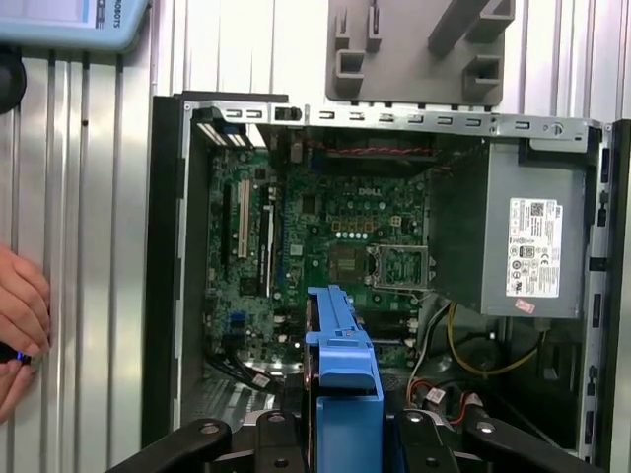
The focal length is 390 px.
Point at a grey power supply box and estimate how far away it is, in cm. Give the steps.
Location: (507, 248)
Edge pixels: (505, 316), (511, 143)
Apparent size = sqrt((511 - 505)^2 + (316 - 143)^2) = 173 px
Physical size: about 13.6 cm
Distance = focal length * physical size / apparent size = 390 * 13.6 / 173 = 30.7 cm
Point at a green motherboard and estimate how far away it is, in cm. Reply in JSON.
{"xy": [294, 227], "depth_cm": 44.6}
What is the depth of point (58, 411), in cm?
46.6
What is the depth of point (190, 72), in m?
0.461
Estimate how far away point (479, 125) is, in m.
0.292
